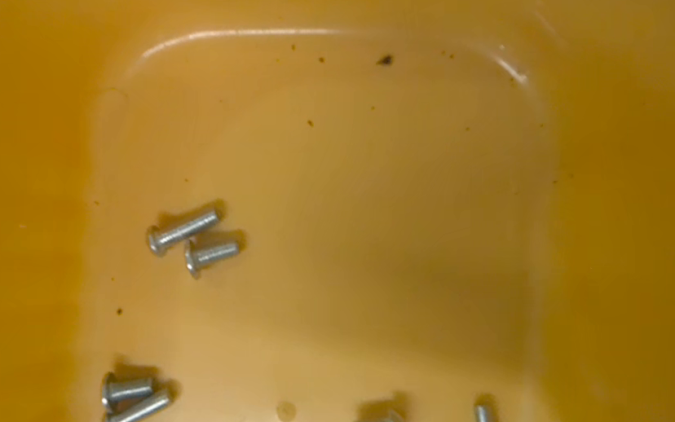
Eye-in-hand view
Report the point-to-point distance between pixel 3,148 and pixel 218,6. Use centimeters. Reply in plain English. Best guess: 7.0 cm.
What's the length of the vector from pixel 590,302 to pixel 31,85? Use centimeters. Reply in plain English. About 15.2 cm apart.
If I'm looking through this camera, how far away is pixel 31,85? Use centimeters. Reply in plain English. Around 13.8 cm.
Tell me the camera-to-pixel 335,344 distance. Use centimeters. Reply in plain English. The camera is 16.3 cm from pixel 335,344.
